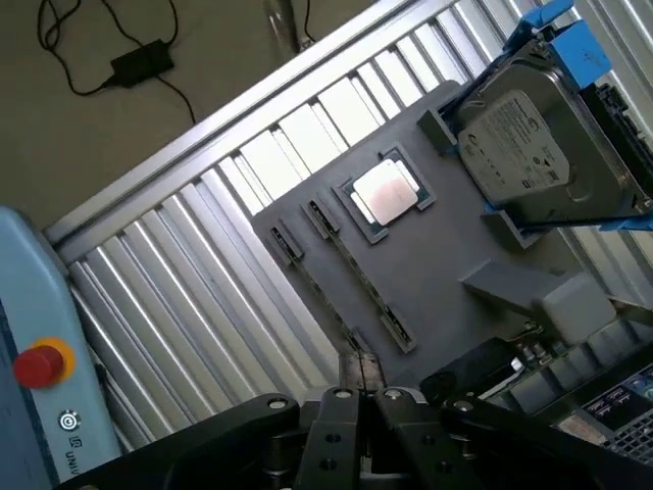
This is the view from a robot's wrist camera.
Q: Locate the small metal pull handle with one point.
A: not in this picture
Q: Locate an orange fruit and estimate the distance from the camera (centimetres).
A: orange fruit not found
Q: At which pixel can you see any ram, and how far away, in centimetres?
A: (x=318, y=293), 33.5 cm
